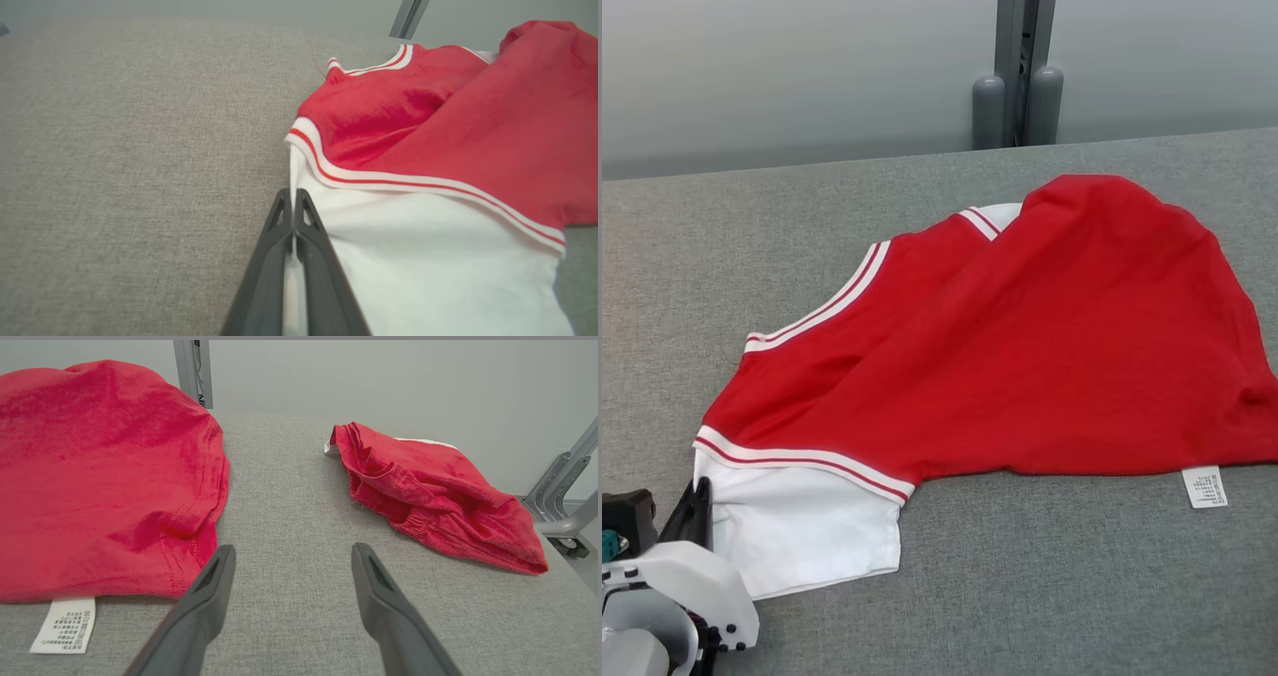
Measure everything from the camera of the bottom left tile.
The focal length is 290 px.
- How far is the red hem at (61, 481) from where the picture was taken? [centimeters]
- 20.6 cm
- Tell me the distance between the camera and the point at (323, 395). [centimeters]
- 66.5 cm
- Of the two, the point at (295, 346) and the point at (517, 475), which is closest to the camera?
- the point at (295, 346)
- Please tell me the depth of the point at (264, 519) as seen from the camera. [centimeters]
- 21.1 cm
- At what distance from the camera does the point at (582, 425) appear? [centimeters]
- 75.7 cm
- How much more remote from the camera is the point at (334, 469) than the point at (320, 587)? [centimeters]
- 11.3 cm
